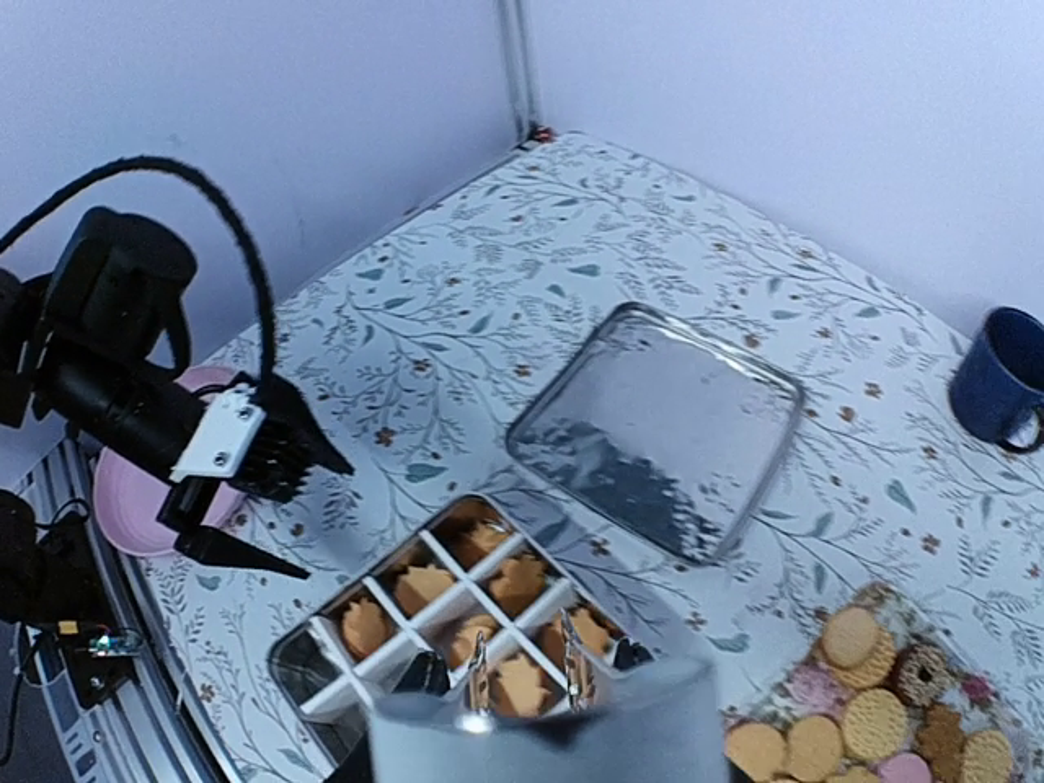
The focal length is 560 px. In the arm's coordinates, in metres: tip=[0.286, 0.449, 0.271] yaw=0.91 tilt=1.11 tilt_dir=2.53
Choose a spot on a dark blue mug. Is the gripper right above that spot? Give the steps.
Dark blue mug: at (999, 382)
Where the gripper would land: (581, 730)
Gap right in the image ~ 0.344 m
Gap up in the image ~ 0.176 m
Image right, in the arm's axes = (cos(yaw), sin(yaw)) = (cos(0.91), sin(0.91)) = (0.614, 0.790)
Image up, in the arm's axes = (-sin(yaw), cos(yaw)) = (-0.790, 0.614)
Move = gap right * image right + gap up * image up = 0.344 * (0.614, 0.790) + 0.176 * (-0.790, 0.614) = (0.072, 0.380) m
Target = tip + move = (0.286, 0.449) + (0.072, 0.380) = (0.358, 0.829) m
Length of the move = sqrt(0.072**2 + 0.380**2) = 0.387 m
Lined up (within 0.02 m)? 0.387 >= 0.02, so no
